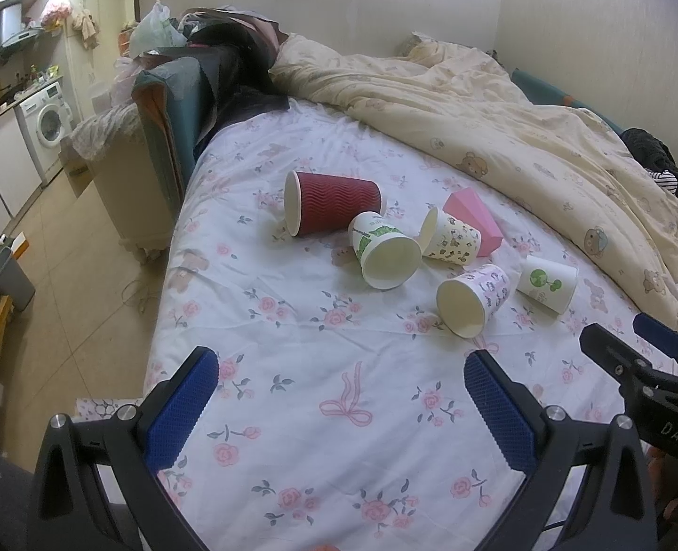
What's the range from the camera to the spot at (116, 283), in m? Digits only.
0.860

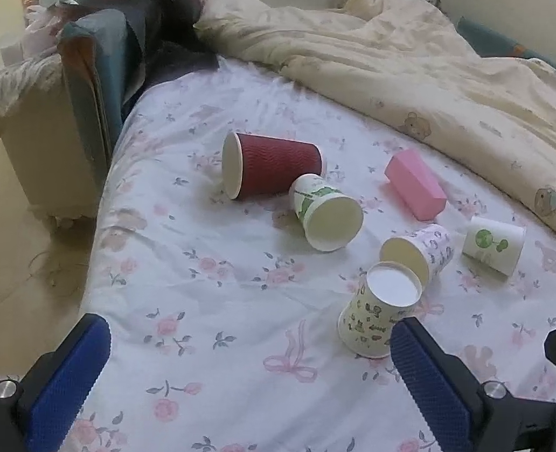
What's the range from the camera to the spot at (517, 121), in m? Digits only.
0.599

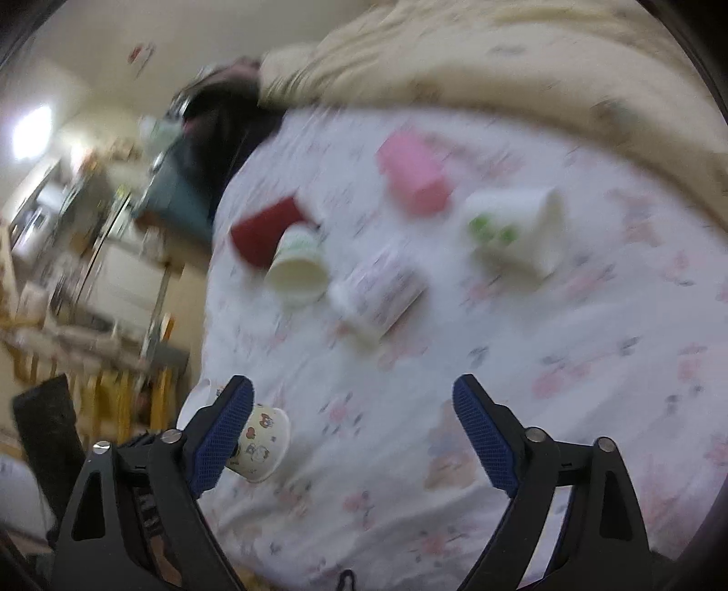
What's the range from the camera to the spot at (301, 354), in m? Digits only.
0.316

